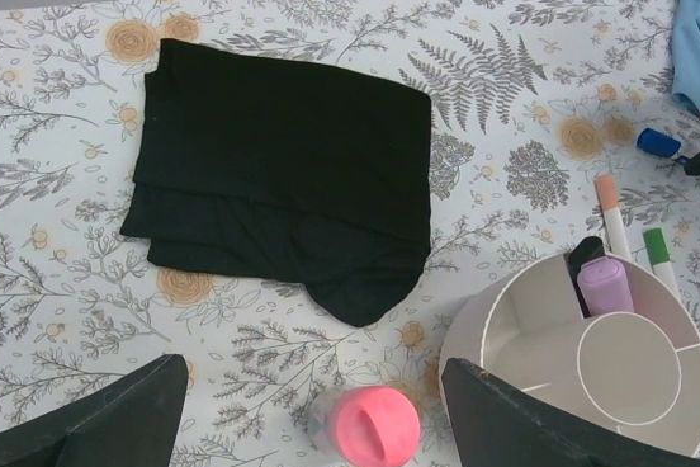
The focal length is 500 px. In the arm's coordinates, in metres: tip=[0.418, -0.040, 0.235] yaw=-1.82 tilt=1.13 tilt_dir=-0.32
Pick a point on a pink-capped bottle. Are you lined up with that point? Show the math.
Pink-capped bottle: pixel (369, 424)
Where the gripper would land, going straight down: (273, 405)
Offset right in the picture ≈ 0.038 m
Offset up in the picture ≈ -0.015 m
Picture right, in the arm's axes = (cos(yaw), sin(yaw)) = (cos(-1.82), sin(-1.82)) = (-0.247, -0.969)
Picture up, in the arm's axes = (-sin(yaw), cos(yaw)) = (0.969, -0.247)
Move = offset right × picture right + offset up × picture up = 0.038 × (-0.247, -0.969) + (-0.015) × (0.969, -0.247) = (-0.024, -0.033) m
New position = tip + move = (0.418, -0.040) + (-0.024, -0.033) = (0.394, -0.073) m
Length of the move = √((-0.024)² + (-0.033)²) = 0.041 m
Lined up (within 0.02 m)? 0.041 ≥ 0.02, so no
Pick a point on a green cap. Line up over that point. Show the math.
Green cap: pixel (653, 236)
Where the gripper would land, going straight down: (273, 405)
Offset right in the picture ≈ 0.315 m
Offset up in the picture ≈ 0.143 m
Picture right, in the arm's axes = (cos(yaw), sin(yaw)) = (cos(-1.82), sin(-1.82)) = (-0.247, -0.969)
Picture up, in the arm's axes = (-sin(yaw), cos(yaw)) = (0.969, -0.247)
Move = offset right × picture right + offset up × picture up = 0.315 × (-0.247, -0.969) + 0.143 × (0.969, -0.247) = (0.061, -0.341) m
New position = tip + move = (0.418, -0.040) + (0.061, -0.341) = (0.479, -0.381) m
Length of the move = √(0.061² + (-0.341)²) = 0.346 m
Lined up before the move (within 0.02 m)? 0.346 ≥ 0.02, so no
